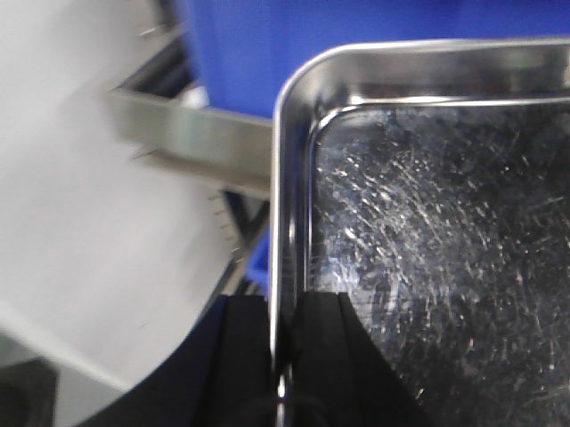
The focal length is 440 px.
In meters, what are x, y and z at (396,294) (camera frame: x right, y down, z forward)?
(0.040, 0.033, 0.146)

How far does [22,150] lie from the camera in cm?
58.4

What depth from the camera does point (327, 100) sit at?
17.8 centimetres

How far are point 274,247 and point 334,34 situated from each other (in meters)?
0.286

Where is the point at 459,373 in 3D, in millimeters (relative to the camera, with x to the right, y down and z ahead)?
(57, 56, 139)

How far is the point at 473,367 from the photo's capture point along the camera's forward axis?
0.456 ft

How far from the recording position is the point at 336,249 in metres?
0.151

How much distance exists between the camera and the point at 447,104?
17.0 centimetres

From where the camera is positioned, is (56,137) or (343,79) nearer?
(343,79)

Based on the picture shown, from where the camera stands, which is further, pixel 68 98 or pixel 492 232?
pixel 68 98

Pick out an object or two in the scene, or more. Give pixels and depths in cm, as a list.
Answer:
- silver tray (427,248): 15.1 cm

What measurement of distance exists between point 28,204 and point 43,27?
24.1 cm

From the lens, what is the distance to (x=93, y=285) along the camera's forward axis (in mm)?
775

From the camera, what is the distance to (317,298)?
0.103m

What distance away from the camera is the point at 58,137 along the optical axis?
24.33 inches

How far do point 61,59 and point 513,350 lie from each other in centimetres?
62.4

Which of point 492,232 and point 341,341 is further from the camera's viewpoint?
point 492,232

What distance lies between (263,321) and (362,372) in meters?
0.028
